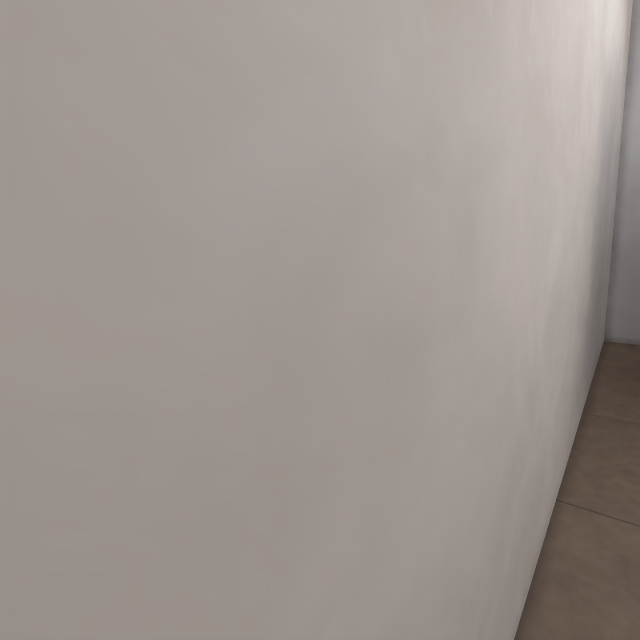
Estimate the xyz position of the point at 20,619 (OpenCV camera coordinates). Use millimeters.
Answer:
(-115, 115, 159)

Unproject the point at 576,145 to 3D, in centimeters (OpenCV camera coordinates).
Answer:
(66.1, -45.0, 106.6)

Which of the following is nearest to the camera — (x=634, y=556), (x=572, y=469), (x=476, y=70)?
(x=476, y=70)

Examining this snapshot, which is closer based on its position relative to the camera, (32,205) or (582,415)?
(32,205)

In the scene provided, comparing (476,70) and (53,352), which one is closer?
(53,352)

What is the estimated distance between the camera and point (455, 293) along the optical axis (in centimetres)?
48.9

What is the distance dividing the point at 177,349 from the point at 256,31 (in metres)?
0.175

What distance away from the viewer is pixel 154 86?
0.595ft

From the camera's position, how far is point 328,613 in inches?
13.11

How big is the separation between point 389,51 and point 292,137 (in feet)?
0.480

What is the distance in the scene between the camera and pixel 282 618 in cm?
28.7

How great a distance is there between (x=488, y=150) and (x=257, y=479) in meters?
0.495

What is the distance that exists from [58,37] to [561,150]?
3.370 ft

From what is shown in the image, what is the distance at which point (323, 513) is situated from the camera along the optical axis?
1.032ft

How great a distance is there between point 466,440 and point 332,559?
1.020ft

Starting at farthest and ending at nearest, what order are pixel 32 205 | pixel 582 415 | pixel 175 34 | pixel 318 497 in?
1. pixel 582 415
2. pixel 318 497
3. pixel 175 34
4. pixel 32 205

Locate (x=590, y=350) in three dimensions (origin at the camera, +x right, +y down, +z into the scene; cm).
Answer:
(122.3, 13.8, 187.0)

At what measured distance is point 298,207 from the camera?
26.1 centimetres

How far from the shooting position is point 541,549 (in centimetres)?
122.6

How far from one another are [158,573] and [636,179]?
271.8 centimetres

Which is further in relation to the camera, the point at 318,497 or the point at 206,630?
the point at 318,497

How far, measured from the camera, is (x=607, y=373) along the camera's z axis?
6.939 ft

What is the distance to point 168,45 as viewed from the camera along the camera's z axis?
18.5cm
